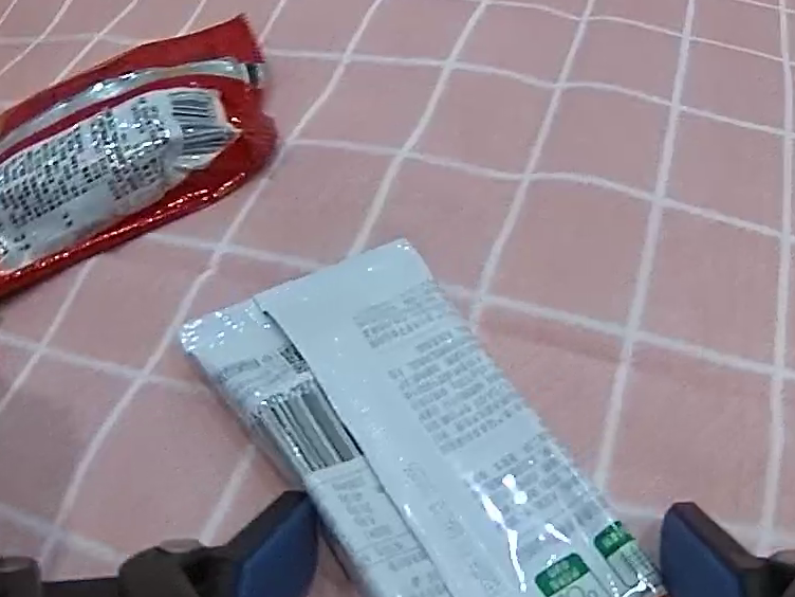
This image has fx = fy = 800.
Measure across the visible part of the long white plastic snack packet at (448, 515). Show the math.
True span: about 4.5 cm
Edge pixels: (360, 583), (551, 437)
Apparent span = sqrt((551 - 360)^2 + (583 - 437)^2) = 240 px
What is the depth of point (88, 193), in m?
0.208
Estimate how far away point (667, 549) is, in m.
0.134
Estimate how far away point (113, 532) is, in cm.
16.3
